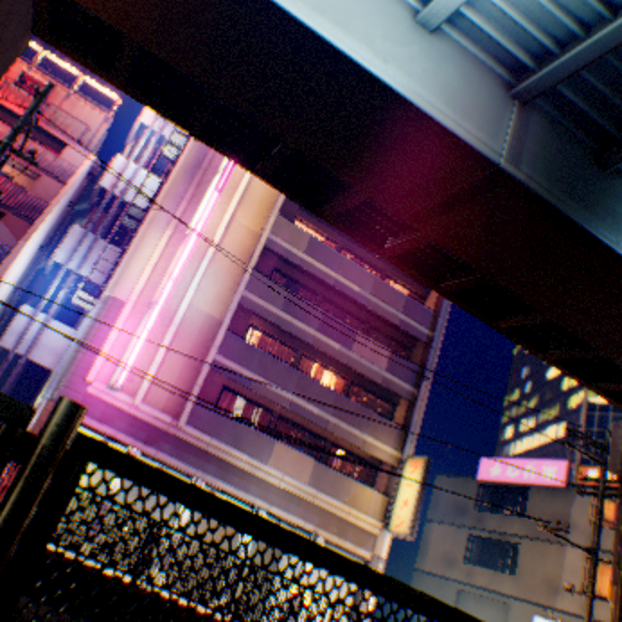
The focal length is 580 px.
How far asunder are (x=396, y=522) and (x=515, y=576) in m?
10.7

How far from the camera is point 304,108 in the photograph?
8017 millimetres

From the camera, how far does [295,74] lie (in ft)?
24.6

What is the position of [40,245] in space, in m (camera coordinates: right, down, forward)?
(-13.37, -3.23, 26.83)

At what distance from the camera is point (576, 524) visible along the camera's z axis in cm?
3099

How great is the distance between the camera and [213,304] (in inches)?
966

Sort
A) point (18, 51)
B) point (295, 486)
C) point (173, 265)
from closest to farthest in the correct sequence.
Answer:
point (18, 51) → point (173, 265) → point (295, 486)

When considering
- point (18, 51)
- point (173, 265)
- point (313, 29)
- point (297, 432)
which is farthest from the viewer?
point (297, 432)

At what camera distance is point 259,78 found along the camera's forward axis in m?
7.74

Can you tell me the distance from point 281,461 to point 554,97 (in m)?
19.1

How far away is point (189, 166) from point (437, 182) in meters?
18.9

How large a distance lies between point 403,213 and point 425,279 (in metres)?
4.81

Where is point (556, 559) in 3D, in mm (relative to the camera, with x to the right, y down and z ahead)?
(11813, 12091, 30972)

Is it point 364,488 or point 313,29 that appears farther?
point 364,488

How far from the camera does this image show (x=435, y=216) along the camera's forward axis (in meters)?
9.31

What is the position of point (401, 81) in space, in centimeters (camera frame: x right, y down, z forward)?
(113, -296, 732)

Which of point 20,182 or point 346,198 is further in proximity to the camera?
point 20,182

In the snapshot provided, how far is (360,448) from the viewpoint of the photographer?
1112 inches

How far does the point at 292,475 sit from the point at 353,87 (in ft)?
65.3

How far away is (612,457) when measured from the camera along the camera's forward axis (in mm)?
16945

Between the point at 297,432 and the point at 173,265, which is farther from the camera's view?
the point at 297,432

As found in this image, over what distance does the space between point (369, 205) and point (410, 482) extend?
16778 millimetres

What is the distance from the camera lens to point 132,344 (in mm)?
21338
